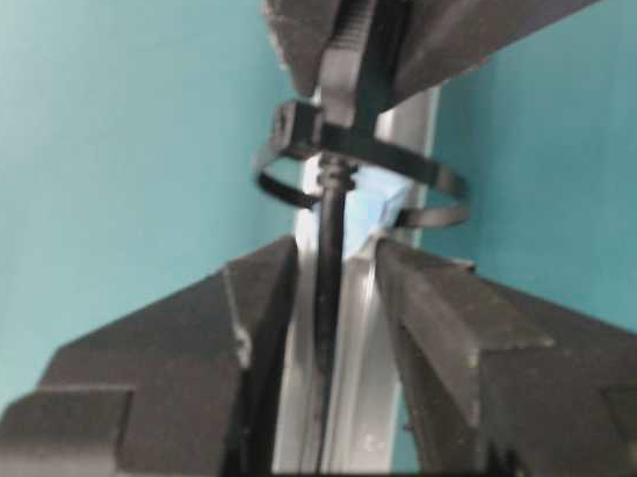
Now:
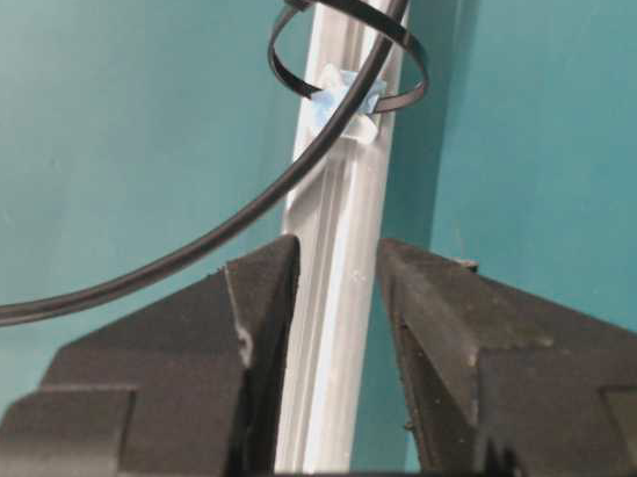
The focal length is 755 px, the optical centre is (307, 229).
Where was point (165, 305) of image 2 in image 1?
on the gripper
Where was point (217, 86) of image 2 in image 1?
[194, 167]
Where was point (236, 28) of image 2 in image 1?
[217, 91]
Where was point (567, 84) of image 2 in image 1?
[634, 160]
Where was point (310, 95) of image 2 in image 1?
[310, 206]
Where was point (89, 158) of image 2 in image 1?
[33, 263]
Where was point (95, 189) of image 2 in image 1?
[41, 303]
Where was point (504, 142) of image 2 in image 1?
[554, 236]
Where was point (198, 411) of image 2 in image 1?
on the gripper
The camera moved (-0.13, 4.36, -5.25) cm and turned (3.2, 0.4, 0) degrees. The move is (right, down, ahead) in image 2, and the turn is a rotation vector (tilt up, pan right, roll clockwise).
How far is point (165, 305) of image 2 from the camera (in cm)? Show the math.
Same point in image 1: it moves with the camera, so can't triangulate
Depth ≈ 9.8 cm
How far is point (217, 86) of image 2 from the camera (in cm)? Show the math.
Same point in image 1: (194, 167)
Lens distortion: small
Corrected for the turn = (194, 167) rotated by (-3.2, -0.4, 0) degrees = (189, 209)
Parallax in y = 209 - 86 = 123 px
Pixels from centre = 209 - 229 = -20 px
Depth = (focal length · move down - pixels from centre · move ahead) / parallax = (755 · 4.36 - (-20) · (-5.25)) / 123 = (3291.8 - 105) / 123 = 3186.8 / 123 = 25.9 cm
